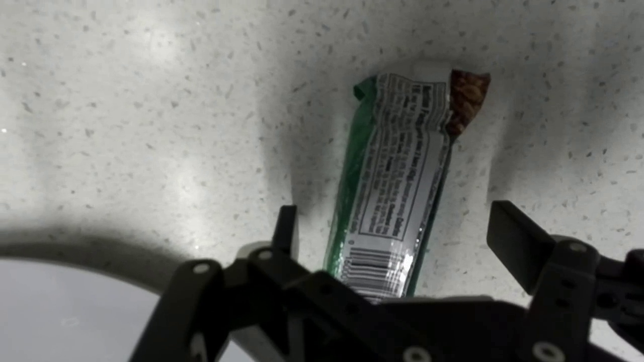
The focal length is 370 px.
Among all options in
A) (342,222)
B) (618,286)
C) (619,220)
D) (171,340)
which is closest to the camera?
(171,340)

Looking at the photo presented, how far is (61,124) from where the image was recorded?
0.154 meters

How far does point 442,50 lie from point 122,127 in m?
0.140

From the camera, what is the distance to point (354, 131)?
0.148m

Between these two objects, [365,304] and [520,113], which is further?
[520,113]

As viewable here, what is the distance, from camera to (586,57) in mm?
159

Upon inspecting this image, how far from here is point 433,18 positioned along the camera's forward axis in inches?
5.96

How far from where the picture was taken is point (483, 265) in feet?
0.606

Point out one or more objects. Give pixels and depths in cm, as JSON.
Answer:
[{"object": "green-and-silver wrapped bar", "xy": [389, 186], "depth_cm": 14.6}]

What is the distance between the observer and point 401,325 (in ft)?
0.248

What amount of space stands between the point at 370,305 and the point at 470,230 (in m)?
0.114

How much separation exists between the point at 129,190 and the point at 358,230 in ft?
0.338

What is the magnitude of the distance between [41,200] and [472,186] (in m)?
0.195

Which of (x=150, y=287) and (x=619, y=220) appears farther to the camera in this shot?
(x=619, y=220)

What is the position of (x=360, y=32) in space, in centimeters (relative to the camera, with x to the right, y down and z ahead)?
(1.4, -6.0, 15.1)

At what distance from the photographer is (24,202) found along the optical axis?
16.3cm

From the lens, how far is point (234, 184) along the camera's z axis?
0.166 meters

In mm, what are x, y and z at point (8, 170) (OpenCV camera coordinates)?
(-137, -3, 158)
